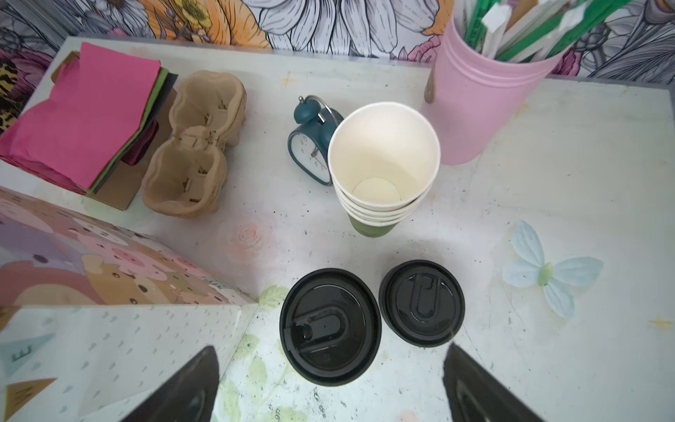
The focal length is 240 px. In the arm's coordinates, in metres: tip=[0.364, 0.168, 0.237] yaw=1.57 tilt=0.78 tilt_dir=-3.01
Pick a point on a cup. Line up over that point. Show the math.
Cup: pixel (383, 148)
Where the gripper would land: (344, 330)
Offset right in the image: about 0.042 m
Offset up in the image: about 0.151 m
Image right, in the arm's axes = (cos(yaw), sin(yaw)) = (cos(1.57), sin(1.57)) = (0.001, 1.000)
Image up, in the arm's axes = (-sin(yaw), cos(yaw)) = (-1.000, 0.001)
Move = offset right * image right + offset up * image up = 0.042 * (0.001, 1.000) + 0.151 * (-1.000, 0.001) = (-0.151, 0.042) m
Goal = tip + move = (0.364, 0.168) + (-0.151, 0.042) = (0.213, 0.210) m
Distance to move = sqrt((-0.151)^2 + 0.042^2) = 0.157 m
Lined up before moving (within 0.02 m)? 0.157 >= 0.02, so no
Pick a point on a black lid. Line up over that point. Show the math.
Black lid: pixel (329, 321)
Where the gripper would land: (344, 330)
Offset right in the image: about -0.012 m
Offset up in the image: about 0.006 m
Image right, in the arm's axes = (cos(yaw), sin(yaw)) = (cos(1.57), sin(1.57)) = (0.001, 1.000)
Image up, in the arm's axes = (-sin(yaw), cos(yaw)) = (-1.000, 0.001)
Move = offset right * image right + offset up * image up = -0.012 * (0.001, 1.000) + 0.006 * (-1.000, 0.001) = (-0.006, -0.012) m
Goal = tip + move = (0.364, 0.168) + (-0.006, -0.012) = (0.358, 0.156) m
Distance to move = sqrt((-0.006)^2 + (-0.012)^2) = 0.013 m
Lined up before moving (within 0.02 m)? 0.013 < 0.02, so yes
